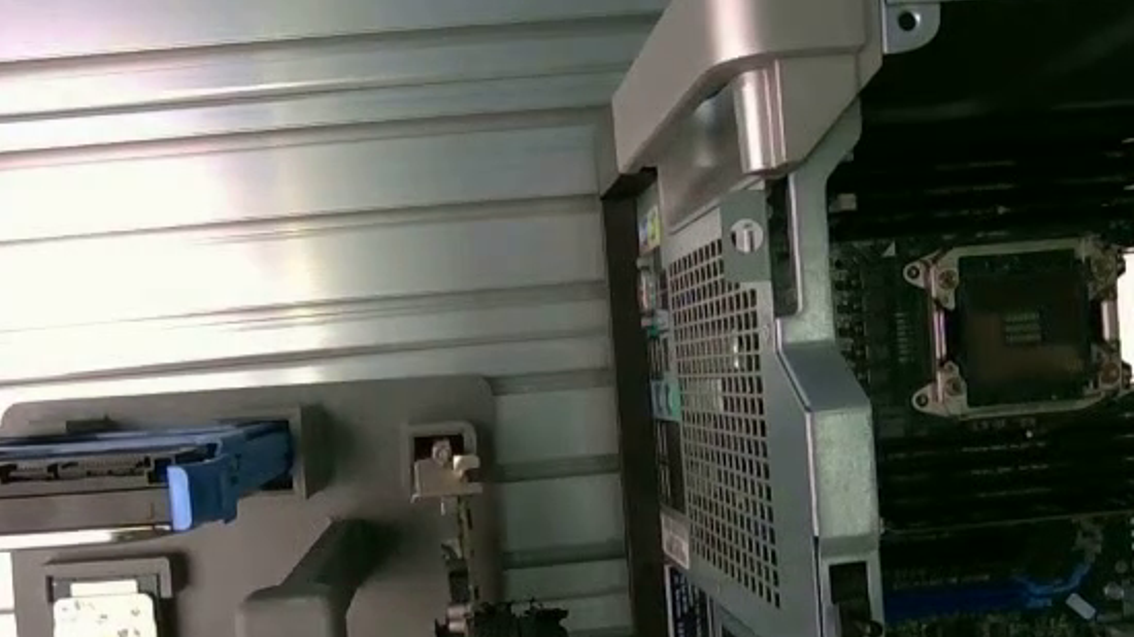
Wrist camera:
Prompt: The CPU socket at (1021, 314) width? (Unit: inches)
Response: The CPU socket at (1021, 314) measures 3.2 inches across.

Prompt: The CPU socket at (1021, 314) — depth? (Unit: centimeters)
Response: Measured from the camera, the CPU socket at (1021, 314) is 35.3 centimeters away.

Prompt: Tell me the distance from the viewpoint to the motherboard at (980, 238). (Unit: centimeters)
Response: The motherboard at (980, 238) sits 35.3 centimeters from the camera.

